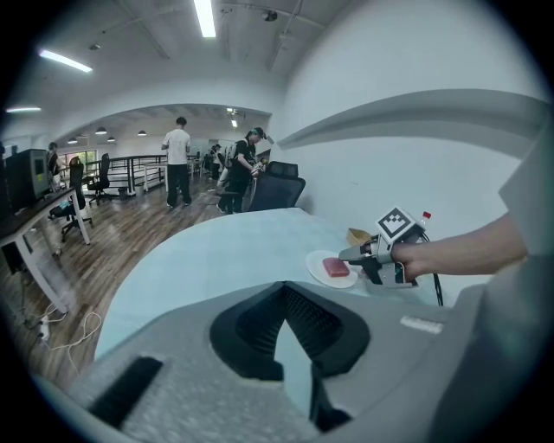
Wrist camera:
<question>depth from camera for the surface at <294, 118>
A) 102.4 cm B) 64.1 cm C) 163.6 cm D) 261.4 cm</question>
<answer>C) 163.6 cm</answer>
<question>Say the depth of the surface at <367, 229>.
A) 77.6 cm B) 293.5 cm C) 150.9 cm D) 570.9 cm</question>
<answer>A) 77.6 cm</answer>
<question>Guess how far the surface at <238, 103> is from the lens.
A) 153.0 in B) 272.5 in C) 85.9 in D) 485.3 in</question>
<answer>C) 85.9 in</answer>
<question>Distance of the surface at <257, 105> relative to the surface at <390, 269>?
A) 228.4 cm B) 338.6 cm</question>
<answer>B) 338.6 cm</answer>
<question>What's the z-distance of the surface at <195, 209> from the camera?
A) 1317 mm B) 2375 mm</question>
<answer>B) 2375 mm</answer>
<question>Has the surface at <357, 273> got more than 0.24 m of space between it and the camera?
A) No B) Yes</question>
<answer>B) Yes</answer>
